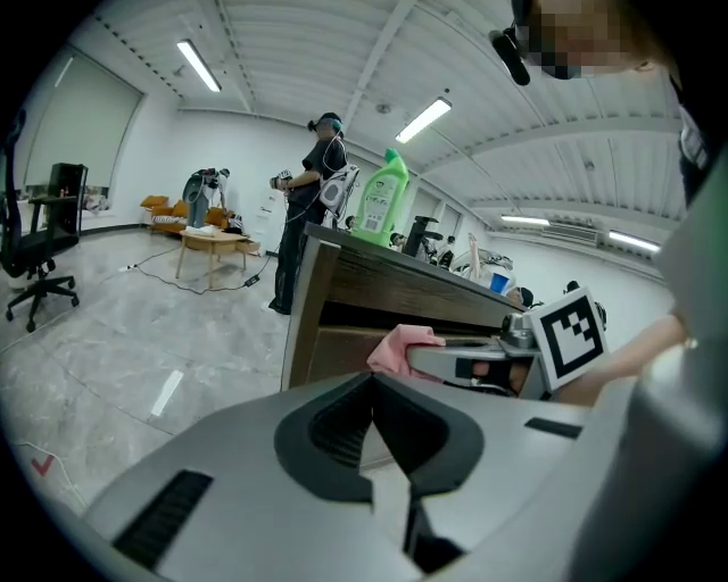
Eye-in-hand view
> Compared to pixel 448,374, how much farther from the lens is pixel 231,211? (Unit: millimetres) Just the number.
2373
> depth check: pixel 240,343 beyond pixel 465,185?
No.
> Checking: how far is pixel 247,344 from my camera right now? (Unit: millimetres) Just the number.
905
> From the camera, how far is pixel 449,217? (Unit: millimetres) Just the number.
4251
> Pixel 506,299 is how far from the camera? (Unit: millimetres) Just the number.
289
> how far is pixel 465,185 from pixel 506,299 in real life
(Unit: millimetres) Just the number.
4359
